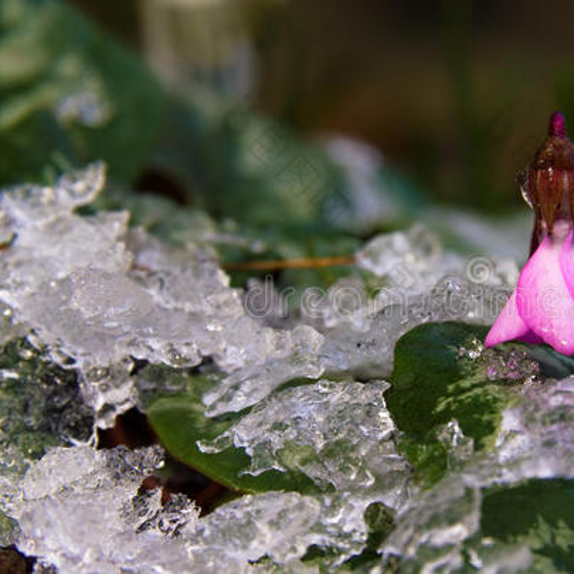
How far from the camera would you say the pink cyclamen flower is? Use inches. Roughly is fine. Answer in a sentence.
The depth at the pink cyclamen flower is 4 in.
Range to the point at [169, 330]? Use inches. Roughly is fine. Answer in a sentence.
In this image, the depth of the point at [169, 330] is roughly 5 in.
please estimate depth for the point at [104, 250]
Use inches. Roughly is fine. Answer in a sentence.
The range from the camera to the point at [104, 250] is 5 in.
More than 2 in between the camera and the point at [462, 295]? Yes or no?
Yes.
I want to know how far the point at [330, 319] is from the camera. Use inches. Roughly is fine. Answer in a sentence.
The point at [330, 319] lies at roughly 5 in from the camera.
